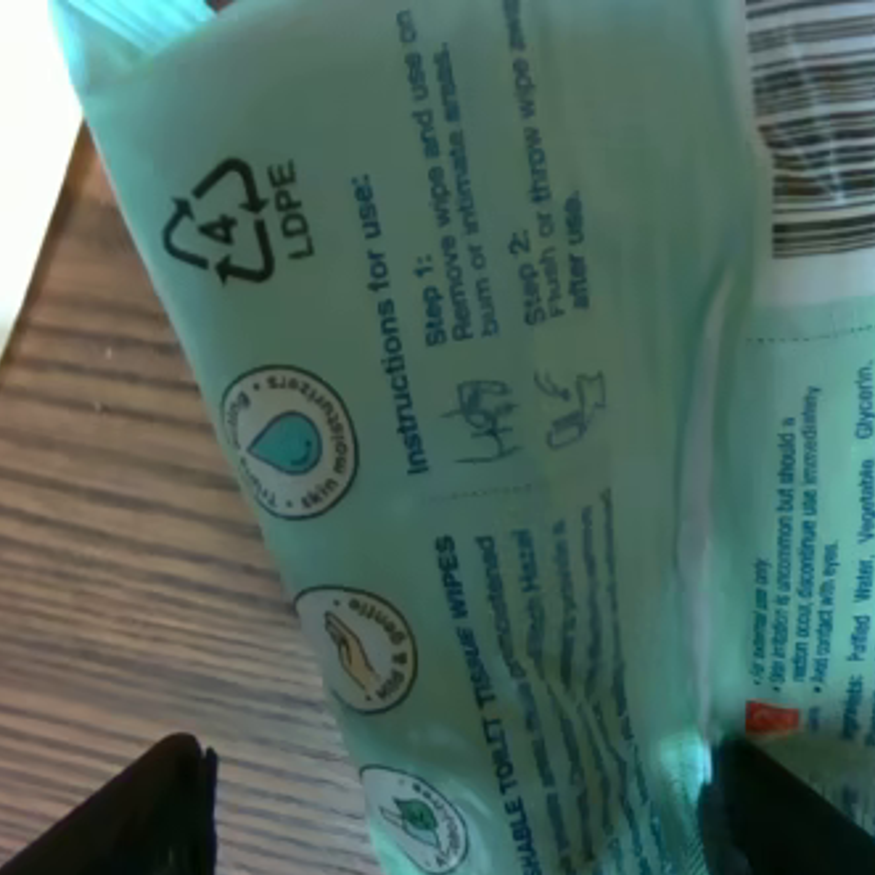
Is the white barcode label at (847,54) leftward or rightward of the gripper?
Going by the photo, right.
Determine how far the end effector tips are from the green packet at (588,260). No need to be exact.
Something like 6 cm.
